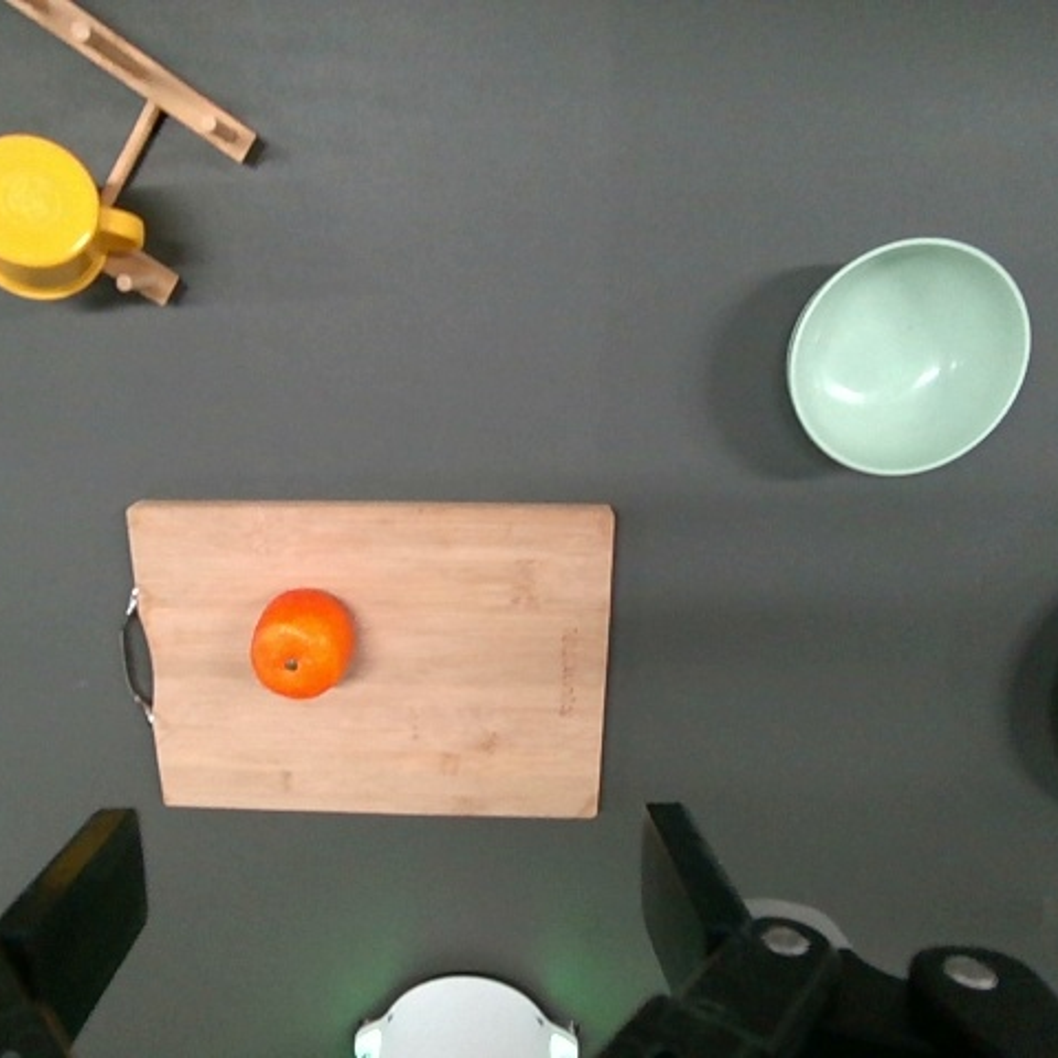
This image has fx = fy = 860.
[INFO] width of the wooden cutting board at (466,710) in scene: 324 millimetres
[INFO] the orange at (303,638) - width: 66 millimetres
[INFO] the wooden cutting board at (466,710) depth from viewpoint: 618 millimetres
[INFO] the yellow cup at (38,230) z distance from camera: 443 millimetres
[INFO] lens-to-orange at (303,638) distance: 547 millimetres
